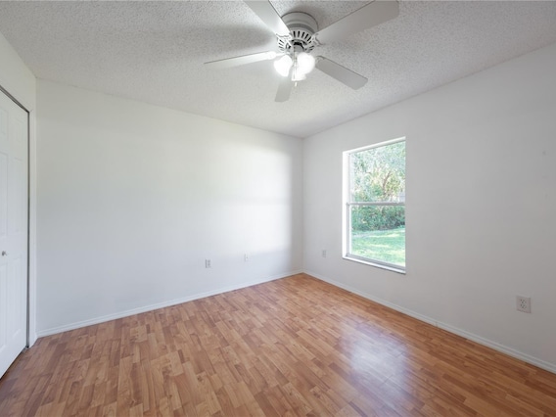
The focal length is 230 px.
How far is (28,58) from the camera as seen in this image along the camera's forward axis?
2057 millimetres

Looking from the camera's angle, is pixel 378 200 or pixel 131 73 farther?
pixel 378 200

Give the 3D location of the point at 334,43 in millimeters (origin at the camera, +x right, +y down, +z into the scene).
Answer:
(443, -1272, 1729)

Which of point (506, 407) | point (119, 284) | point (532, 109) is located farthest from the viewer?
point (119, 284)

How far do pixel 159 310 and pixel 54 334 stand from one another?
90 centimetres

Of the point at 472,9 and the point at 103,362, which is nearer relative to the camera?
the point at 472,9

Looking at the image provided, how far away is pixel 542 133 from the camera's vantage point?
1.67 m

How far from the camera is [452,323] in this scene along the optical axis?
2173 millimetres

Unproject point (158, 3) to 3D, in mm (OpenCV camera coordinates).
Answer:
(-733, -1268, 1458)

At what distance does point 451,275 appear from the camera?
2200 millimetres

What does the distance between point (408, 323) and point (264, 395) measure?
1.71 m

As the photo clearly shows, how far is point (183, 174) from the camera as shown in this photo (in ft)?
10.2

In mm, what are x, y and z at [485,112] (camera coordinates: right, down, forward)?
(1917, -887, 1973)

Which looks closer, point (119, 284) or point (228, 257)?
point (119, 284)

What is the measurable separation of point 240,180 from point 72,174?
1874 millimetres

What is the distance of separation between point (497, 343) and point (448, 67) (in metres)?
2.49

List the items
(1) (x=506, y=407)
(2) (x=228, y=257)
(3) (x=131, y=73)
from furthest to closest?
(2) (x=228, y=257), (3) (x=131, y=73), (1) (x=506, y=407)

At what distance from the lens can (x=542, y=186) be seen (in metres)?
1.67

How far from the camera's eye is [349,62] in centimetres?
194

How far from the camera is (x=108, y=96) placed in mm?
2680

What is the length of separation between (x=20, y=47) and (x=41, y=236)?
1.63 m

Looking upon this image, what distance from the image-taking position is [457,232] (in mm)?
2161

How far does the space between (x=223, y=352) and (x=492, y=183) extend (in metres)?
2.83
